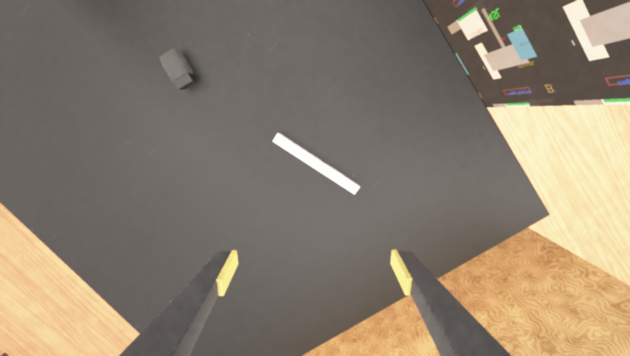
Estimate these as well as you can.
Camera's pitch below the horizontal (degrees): 75
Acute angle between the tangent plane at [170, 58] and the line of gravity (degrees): 88
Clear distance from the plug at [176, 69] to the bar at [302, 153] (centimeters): 11.2
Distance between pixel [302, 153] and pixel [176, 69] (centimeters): 17.2
